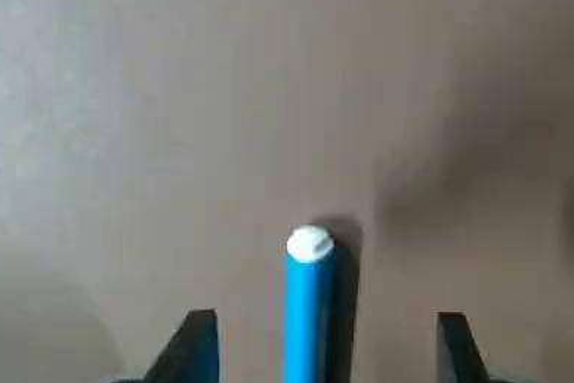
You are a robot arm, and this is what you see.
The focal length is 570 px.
### Estimate the sideways and vertical offset of the blue marker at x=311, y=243 from the gripper's line of sight. In centimeters, please.
0.8 to the left; 1.5 up

### Along the gripper's pointing direction, how far is the fingertip plane from the blue marker? In centimeters, please.
3.2

